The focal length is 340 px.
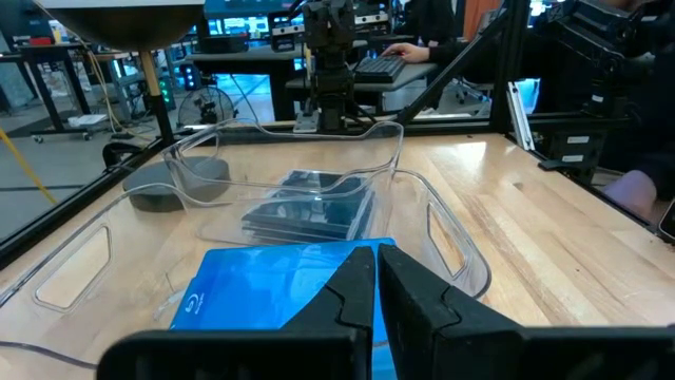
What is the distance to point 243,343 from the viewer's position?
35 millimetres

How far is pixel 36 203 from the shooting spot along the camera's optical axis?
2.289 metres

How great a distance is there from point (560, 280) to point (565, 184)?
0.792ft

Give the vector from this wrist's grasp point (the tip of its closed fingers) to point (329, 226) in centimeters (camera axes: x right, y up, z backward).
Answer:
(-2.3, -2.0, -29.3)

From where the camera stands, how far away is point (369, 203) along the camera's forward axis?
433 mm

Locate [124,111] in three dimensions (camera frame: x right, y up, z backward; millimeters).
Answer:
(-2642, 1006, -4155)

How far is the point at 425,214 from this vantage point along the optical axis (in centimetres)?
43.7

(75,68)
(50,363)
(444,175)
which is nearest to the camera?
(50,363)

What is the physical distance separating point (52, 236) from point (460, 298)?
0.524 meters

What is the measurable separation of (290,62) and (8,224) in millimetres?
2184

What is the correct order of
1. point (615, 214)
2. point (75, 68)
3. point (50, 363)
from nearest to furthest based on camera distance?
point (50, 363) → point (615, 214) → point (75, 68)

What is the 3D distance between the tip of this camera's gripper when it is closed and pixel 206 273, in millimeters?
229

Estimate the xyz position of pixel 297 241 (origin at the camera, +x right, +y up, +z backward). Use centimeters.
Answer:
(-4.8, -5.4, -39.0)

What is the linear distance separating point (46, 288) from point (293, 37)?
0.456 m

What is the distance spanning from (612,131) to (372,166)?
0.570 metres

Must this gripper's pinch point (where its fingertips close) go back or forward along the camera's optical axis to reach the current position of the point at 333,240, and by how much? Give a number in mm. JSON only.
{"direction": "forward", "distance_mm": 275}

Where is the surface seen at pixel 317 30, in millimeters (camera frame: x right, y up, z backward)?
(-33, 243, -506)

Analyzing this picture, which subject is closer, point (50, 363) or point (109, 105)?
point (50, 363)

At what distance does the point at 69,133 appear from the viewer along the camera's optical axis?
3.831 metres

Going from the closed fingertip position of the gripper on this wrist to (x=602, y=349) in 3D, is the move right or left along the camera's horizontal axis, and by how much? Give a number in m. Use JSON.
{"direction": "right", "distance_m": 0.017}

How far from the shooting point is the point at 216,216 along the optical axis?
45.2 cm

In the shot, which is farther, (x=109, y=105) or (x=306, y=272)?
(x=109, y=105)

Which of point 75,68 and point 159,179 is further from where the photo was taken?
point 75,68

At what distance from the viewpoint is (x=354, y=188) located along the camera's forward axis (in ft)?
1.484

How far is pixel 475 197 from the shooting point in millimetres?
474

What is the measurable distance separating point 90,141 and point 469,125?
4055 mm

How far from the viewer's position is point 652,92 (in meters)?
0.709
